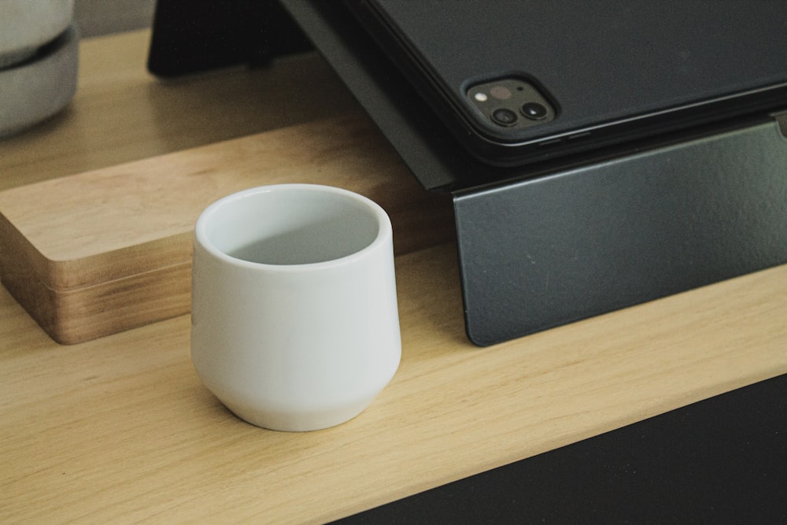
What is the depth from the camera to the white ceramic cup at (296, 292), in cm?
89.2
